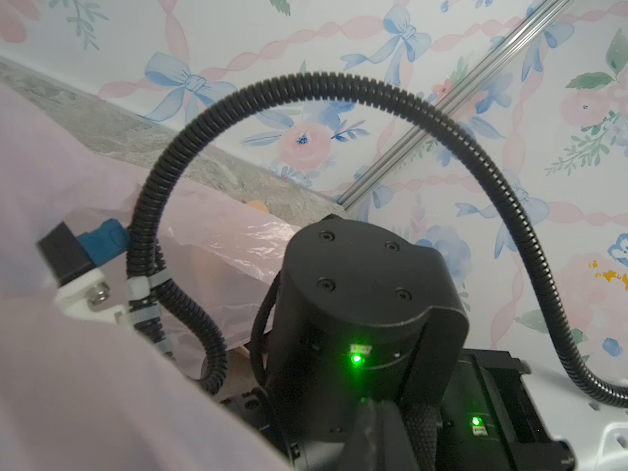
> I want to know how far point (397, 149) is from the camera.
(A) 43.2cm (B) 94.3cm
B
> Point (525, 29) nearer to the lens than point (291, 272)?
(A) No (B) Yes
A
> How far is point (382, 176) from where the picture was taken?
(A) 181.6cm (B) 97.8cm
B
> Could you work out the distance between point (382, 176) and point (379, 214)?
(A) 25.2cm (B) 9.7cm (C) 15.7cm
B
